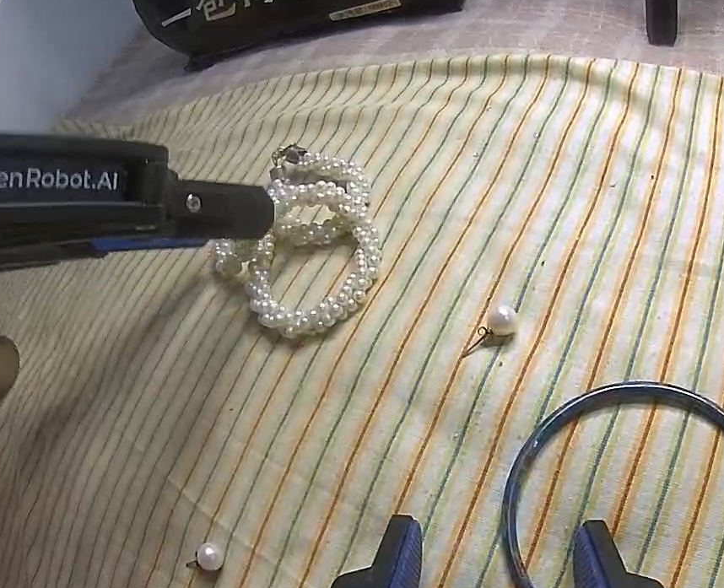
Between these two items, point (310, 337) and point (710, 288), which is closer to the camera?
point (710, 288)

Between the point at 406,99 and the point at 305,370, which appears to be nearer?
the point at 305,370

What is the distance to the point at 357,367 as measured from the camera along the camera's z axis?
0.518 ft

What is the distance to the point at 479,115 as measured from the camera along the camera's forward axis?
0.204 m

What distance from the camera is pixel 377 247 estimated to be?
0.596 ft

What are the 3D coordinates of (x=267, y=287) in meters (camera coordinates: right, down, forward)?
(-0.036, -0.003, 0.194)

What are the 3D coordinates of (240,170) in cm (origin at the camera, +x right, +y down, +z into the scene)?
(-6.2, -6.1, 24.8)

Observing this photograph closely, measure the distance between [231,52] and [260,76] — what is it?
7.1cm

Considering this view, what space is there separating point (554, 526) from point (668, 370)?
0.052 m

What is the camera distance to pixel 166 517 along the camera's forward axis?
6.23 inches

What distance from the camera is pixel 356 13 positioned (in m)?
0.304

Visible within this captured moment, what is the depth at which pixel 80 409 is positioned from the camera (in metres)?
0.209

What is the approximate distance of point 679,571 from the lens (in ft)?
0.298

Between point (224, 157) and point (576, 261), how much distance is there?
0.190 meters

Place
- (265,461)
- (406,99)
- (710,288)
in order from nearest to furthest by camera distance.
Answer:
(710,288)
(265,461)
(406,99)

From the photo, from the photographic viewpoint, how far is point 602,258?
5.76 inches

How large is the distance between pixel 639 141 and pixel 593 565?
15.0 cm

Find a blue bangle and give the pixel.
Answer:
(643, 509)
